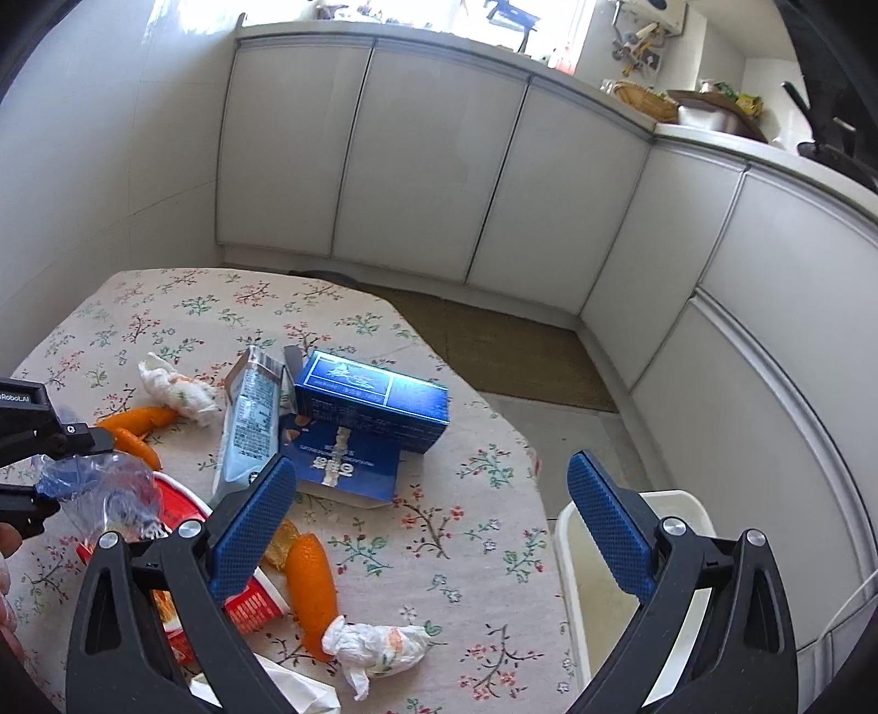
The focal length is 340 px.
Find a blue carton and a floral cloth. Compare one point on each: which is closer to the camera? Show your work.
Blue carton: at (404, 410), depth: about 22.7 cm
Floral cloth: at (459, 558), depth: about 20.1 cm
Depths: 20.1 < 22.7
Closer to the camera: floral cloth
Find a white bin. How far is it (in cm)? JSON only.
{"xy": [598, 608], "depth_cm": 30.8}
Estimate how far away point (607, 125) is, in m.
0.654
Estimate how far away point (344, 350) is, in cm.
33.5
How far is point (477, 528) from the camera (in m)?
0.222
